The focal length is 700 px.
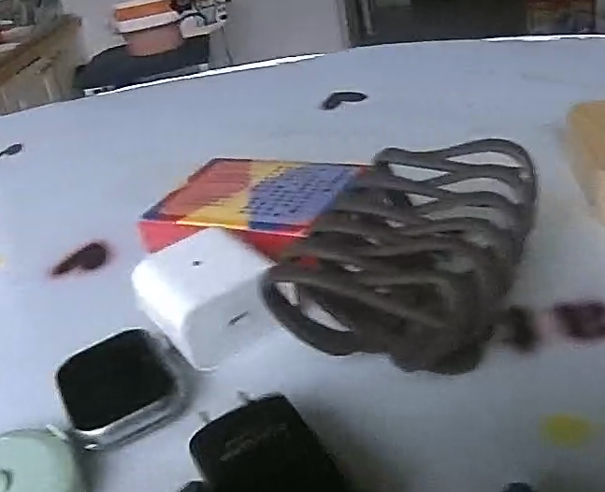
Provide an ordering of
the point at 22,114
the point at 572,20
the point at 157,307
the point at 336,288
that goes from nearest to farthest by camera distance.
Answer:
1. the point at 336,288
2. the point at 157,307
3. the point at 22,114
4. the point at 572,20

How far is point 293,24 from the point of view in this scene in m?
2.703

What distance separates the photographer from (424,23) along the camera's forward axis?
138.95 inches

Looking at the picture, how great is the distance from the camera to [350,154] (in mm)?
356

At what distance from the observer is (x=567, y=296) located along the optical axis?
0.744 feet

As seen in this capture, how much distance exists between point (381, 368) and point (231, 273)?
5.7 centimetres

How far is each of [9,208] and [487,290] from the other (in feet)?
1.010

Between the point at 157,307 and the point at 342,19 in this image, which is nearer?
the point at 157,307

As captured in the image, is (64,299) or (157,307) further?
(64,299)

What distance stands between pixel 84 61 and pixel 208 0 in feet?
3.320

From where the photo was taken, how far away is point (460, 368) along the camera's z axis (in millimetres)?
206

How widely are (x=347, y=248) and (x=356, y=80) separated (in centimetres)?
28.7

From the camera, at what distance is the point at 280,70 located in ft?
1.673

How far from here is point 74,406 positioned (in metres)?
0.206

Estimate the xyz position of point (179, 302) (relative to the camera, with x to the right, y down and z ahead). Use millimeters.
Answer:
(-40, 18, 221)

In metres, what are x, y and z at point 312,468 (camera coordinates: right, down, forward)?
(0.002, 0.051, 0.155)

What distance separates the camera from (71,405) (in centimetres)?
20.7
